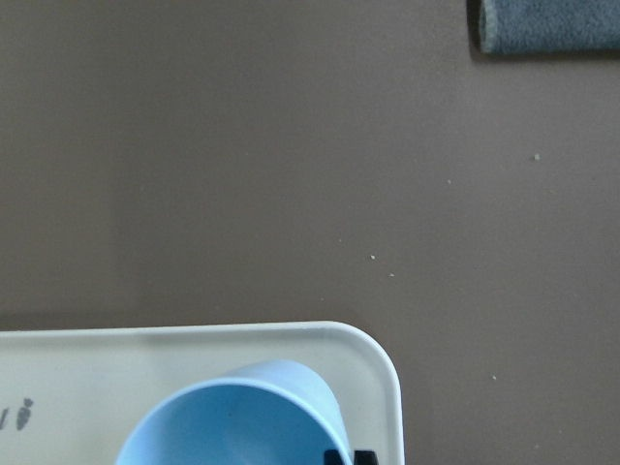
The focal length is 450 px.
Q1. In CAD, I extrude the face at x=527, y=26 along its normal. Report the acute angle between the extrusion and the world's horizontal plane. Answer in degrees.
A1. Approximately 82 degrees

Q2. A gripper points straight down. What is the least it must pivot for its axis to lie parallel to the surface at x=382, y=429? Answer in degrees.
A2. Approximately 78 degrees

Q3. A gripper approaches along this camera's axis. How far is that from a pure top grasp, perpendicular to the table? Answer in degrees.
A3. Approximately 6 degrees

